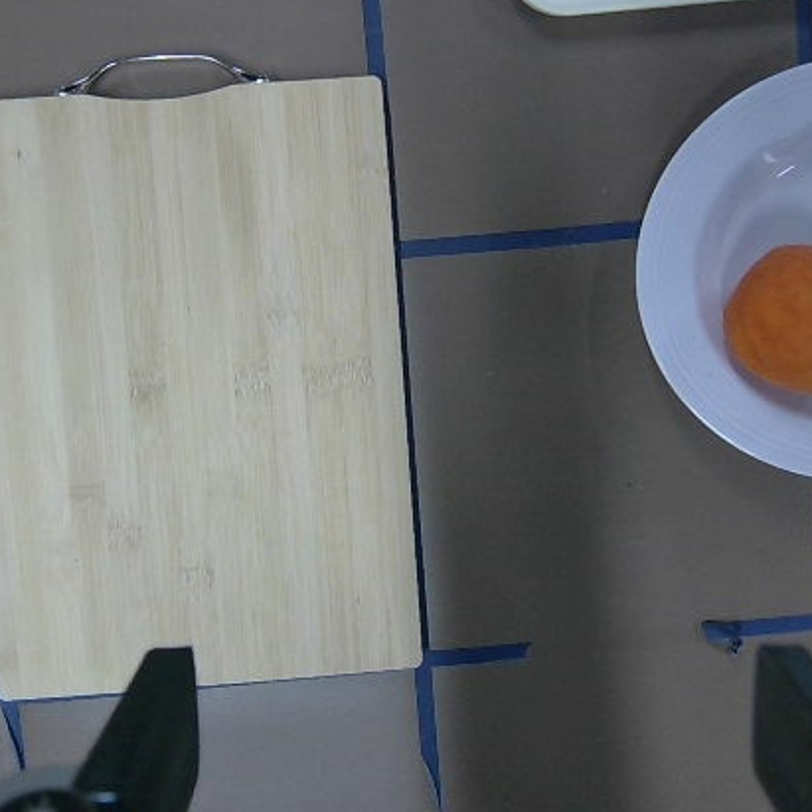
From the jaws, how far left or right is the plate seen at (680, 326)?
right 14.3 centimeters
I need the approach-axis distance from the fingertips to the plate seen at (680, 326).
roughly 34.5 centimeters
